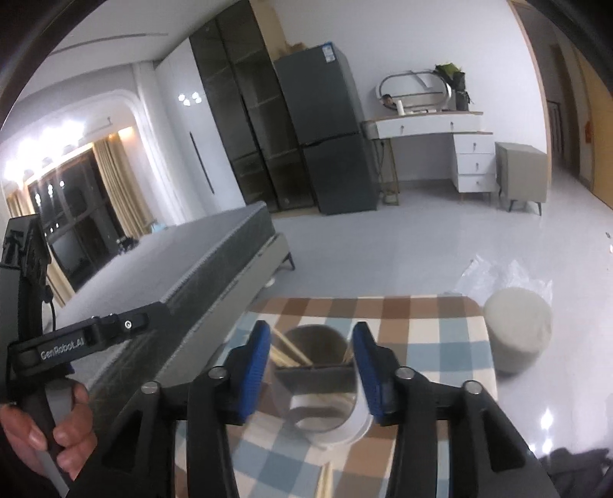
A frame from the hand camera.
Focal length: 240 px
Distance (the spot at pixel x=324, y=317, the holder at x=314, y=398) = 26.8 centimeters
Distance (the spot at pixel x=127, y=279, the spot at pixel x=166, y=195) = 183.2 centimeters
Distance (the spot at pixel x=479, y=172, the spot at pixel x=332, y=244) = 129.5 centimeters
